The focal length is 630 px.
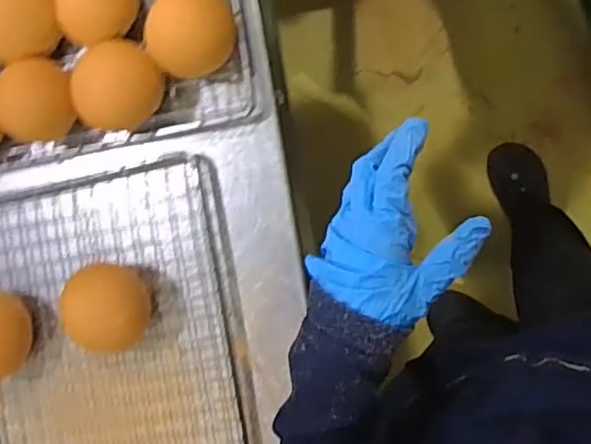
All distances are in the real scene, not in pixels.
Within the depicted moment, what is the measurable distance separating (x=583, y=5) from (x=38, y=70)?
42.49 inches

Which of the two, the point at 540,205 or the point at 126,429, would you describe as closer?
the point at 126,429

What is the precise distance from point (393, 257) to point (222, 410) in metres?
0.293

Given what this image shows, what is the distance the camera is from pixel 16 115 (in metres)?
0.631

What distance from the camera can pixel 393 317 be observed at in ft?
1.235

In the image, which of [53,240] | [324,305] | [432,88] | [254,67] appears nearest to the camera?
[324,305]

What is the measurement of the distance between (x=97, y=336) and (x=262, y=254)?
0.541 ft

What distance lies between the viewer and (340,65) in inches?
56.82

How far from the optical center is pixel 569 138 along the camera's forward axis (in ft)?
4.275

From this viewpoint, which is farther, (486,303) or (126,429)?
(486,303)

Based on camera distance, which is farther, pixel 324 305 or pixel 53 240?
pixel 53 240

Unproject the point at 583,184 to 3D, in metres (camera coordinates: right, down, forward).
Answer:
(0.631, -0.082, 1.300)

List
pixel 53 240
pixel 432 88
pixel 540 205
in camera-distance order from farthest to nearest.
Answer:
pixel 432 88 > pixel 540 205 > pixel 53 240

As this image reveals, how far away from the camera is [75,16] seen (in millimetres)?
619

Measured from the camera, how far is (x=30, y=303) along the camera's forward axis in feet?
2.167

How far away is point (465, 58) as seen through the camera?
1.365 m

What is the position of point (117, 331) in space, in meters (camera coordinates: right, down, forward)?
(-0.159, 0.101, 0.612)

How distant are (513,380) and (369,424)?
0.157 m

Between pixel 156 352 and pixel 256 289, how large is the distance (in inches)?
4.40

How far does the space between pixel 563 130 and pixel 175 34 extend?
3.273 feet

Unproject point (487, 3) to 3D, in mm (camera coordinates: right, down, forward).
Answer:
(417, -472, 1319)

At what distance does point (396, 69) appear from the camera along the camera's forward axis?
4.627ft

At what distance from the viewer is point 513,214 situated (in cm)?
128.3
